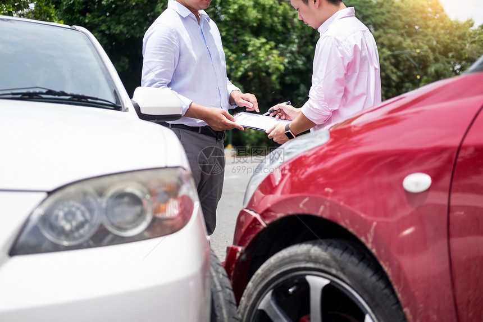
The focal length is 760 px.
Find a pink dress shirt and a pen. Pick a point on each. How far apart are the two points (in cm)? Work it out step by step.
Pink dress shirt: pixel (343, 70), depth ≈ 331.3 cm
Pen: pixel (274, 110), depth ≈ 382.9 cm
Difference across the image ≈ 31.3 cm
Depth difference = 382.9 − 331.3 = 51.6 cm
Straight-line distance = √(difference across the image² + depth difference²) = √(31.3² + 51.6²) = 60.4 cm
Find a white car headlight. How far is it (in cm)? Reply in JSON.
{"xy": [109, 211], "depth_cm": 233.3}
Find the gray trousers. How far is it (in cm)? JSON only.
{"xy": [205, 170], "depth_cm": 378.8}
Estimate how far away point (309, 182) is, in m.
2.712
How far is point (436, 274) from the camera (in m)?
2.470
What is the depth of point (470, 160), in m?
2.462
